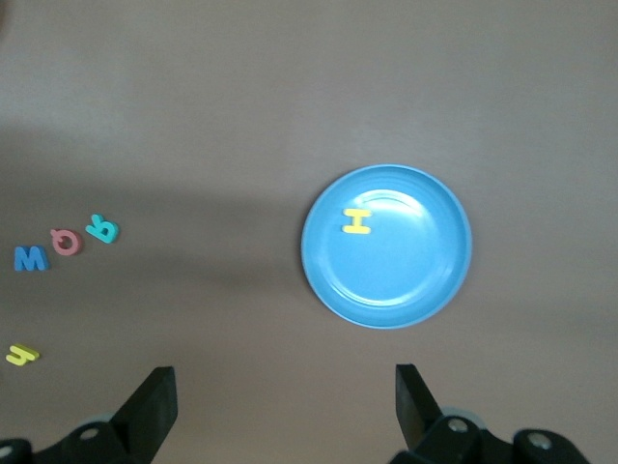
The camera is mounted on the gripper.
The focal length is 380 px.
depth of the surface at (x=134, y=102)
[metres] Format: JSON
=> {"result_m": 0.448}
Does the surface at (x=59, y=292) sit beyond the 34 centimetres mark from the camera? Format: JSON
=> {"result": true}
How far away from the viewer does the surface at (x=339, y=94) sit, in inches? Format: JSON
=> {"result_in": 17.4}
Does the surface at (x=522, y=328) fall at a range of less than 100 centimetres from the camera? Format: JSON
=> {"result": true}
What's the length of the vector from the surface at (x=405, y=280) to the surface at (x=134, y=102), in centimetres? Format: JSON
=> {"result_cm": 39.4}
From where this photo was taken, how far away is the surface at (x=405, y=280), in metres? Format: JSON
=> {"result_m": 0.462}
